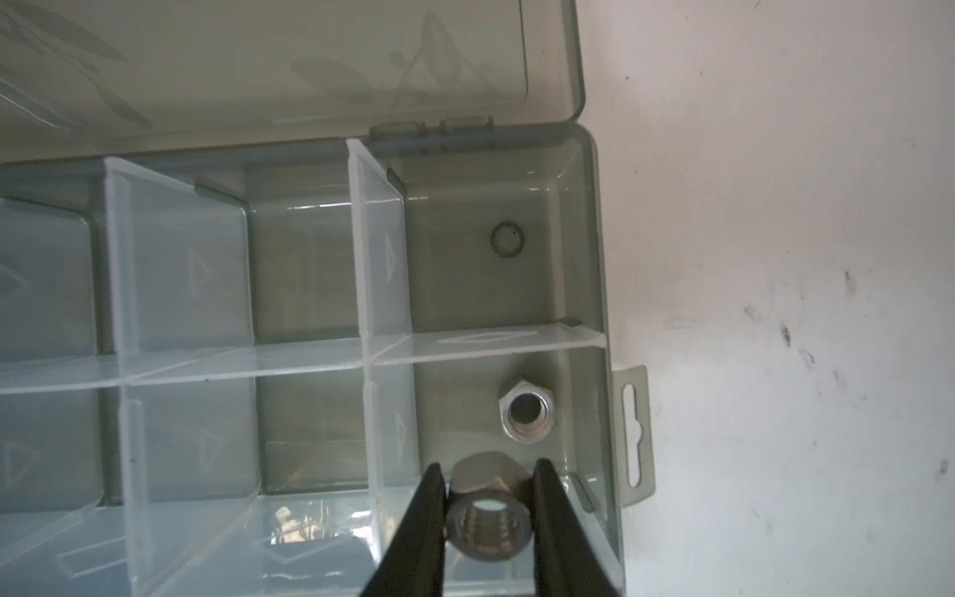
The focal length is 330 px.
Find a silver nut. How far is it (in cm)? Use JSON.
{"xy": [528, 409], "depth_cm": 14.9}
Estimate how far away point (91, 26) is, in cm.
16.2
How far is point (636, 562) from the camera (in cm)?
15.4
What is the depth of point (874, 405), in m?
0.156
